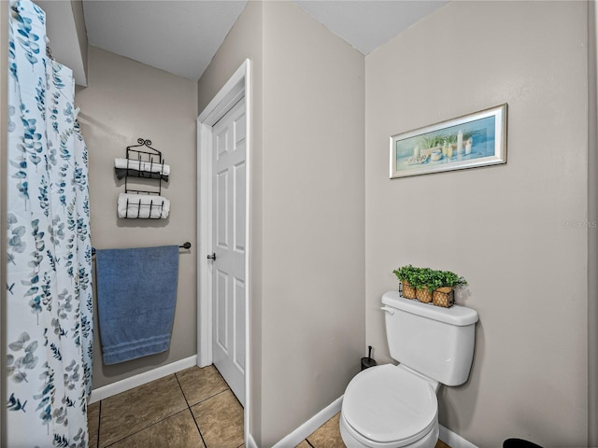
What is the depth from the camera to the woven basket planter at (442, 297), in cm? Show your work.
Opposite edges: (432, 297), (454, 297)
Real size parallel to the image plane ≈ 11.2 cm
Size in the image = 454 − 432 = 22 px
Focal length ≈ 250 px
Depth = focal length × real size ÷ size in the image = 250 × 11.2 ÷ 22 = 127.3 cm
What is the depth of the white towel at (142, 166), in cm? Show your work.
Opposite edges: (114, 162), (170, 170)
Real size parallel to the image plane ≈ 38.7 cm
Size in the image = √((170 − 114)² + (170 − 162)²) = 57 px
Depth = focal length × real size ÷ size in the image = 250 × 38.7 ÷ 57 = 169.7 cm
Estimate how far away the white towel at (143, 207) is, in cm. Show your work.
Opposite edges: (117, 205), (169, 207)
Real size parallel to the image plane ≈ 36.2 cm
Size in the image = √((169 − 117)² + (207 − 205)²) = 52 px
Depth = focal length × real size ÷ size in the image = 250 × 36.2 ÷ 52 = 174.0 cm
